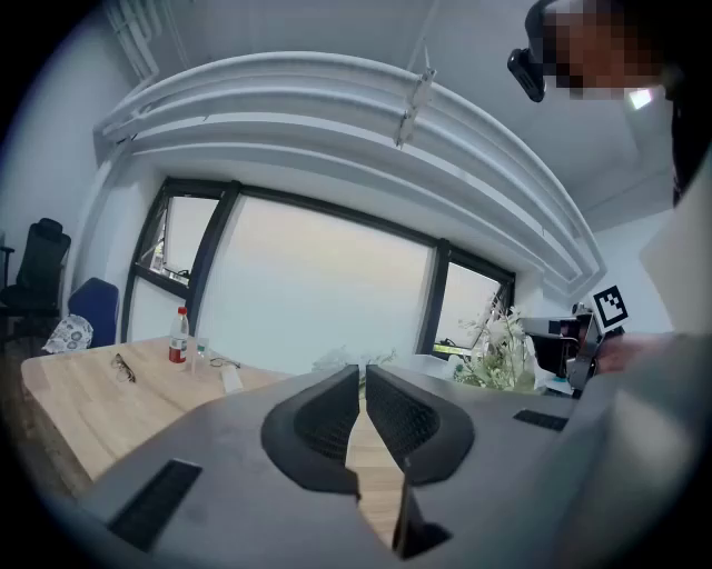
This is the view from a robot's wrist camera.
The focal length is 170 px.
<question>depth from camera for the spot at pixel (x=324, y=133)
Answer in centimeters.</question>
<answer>74.7 cm</answer>
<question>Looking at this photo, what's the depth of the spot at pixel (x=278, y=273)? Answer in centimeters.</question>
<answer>104.7 cm</answer>
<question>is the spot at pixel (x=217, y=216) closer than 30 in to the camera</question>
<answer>nope</answer>
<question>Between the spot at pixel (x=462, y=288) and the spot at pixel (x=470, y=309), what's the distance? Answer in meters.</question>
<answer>0.215 m</answer>
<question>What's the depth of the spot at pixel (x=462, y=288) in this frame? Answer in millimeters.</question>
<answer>1315 mm</answer>
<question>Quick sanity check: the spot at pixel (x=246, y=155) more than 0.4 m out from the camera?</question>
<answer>yep</answer>
